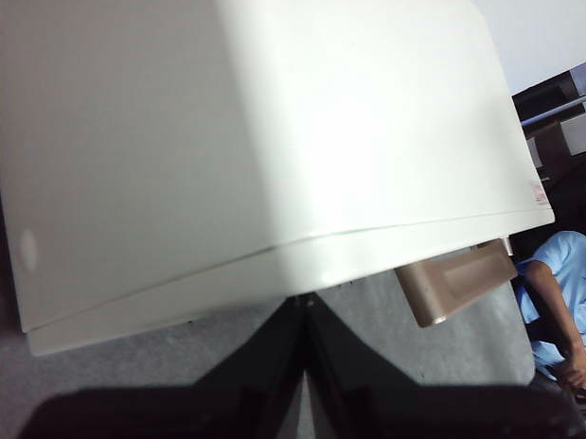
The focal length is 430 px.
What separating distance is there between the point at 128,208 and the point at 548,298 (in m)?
1.597

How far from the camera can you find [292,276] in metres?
0.102

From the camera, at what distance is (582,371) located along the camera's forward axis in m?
1.381

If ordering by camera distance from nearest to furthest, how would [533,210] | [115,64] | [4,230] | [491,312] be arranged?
[115,64] → [4,230] → [533,210] → [491,312]

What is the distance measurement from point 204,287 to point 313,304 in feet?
0.100

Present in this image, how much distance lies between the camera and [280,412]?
8.6cm

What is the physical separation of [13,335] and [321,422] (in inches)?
8.04

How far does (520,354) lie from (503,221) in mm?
797

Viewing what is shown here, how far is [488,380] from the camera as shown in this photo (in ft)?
2.294

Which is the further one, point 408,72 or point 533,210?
point 533,210

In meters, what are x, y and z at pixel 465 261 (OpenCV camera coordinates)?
(0.084, 0.021, 0.209)

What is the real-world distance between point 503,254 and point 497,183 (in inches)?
2.29

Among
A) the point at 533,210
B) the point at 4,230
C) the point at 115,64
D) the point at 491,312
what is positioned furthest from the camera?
the point at 491,312

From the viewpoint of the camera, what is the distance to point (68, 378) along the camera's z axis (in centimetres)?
24.5

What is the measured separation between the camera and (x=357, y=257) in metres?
0.109

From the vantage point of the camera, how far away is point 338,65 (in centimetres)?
12.6

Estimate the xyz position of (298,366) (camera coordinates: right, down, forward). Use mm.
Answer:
(1, 37, 108)

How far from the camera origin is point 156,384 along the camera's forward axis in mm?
281

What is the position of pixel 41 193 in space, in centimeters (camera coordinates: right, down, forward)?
(-10.1, -1.1, 17.7)

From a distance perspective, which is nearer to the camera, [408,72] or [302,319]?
[302,319]

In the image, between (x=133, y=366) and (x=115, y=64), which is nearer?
(x=115, y=64)

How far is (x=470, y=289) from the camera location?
201mm

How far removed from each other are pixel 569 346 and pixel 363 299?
1254 millimetres
